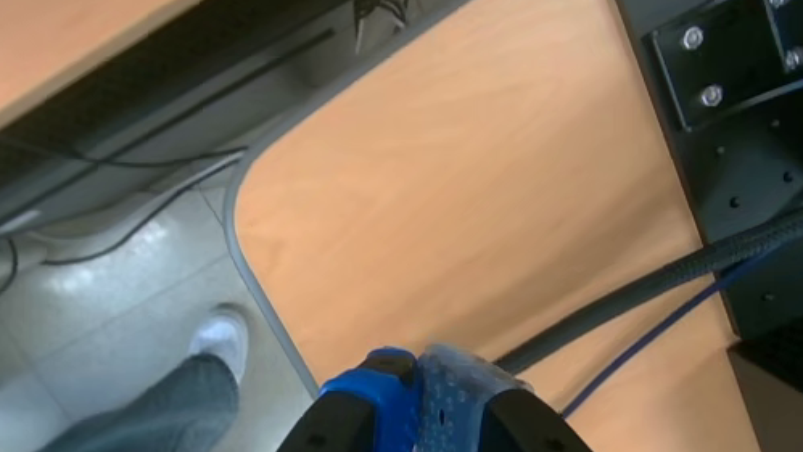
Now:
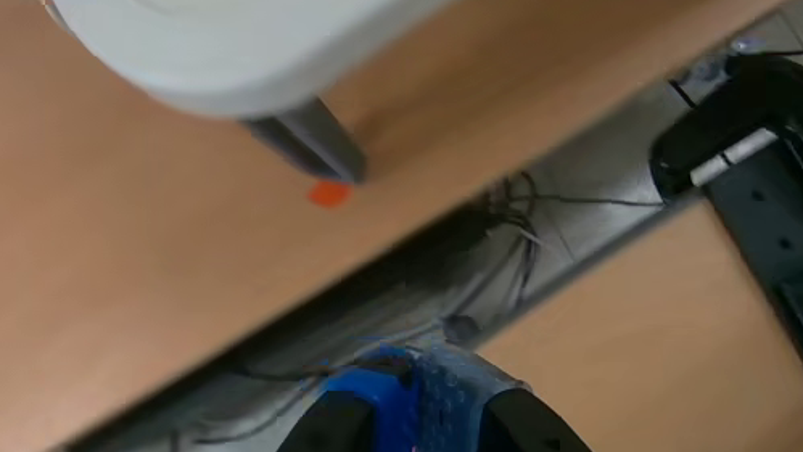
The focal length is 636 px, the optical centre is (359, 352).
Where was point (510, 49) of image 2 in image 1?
out of view
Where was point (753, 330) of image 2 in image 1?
[618, 88]
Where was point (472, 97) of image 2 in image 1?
out of view
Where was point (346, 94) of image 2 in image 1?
out of view
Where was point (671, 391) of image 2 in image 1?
[532, 154]
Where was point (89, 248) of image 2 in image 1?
out of view
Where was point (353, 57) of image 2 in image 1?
out of view
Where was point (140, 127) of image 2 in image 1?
out of view
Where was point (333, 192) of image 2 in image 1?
out of view
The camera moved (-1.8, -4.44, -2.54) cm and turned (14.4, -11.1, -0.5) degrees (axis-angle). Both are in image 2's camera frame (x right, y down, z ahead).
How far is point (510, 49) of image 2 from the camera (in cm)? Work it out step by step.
In image 1: out of view, so can't triangulate
Depth: about 38.4 cm
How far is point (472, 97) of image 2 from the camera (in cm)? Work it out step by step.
In image 1: out of view, so can't triangulate
Depth: about 39.2 cm
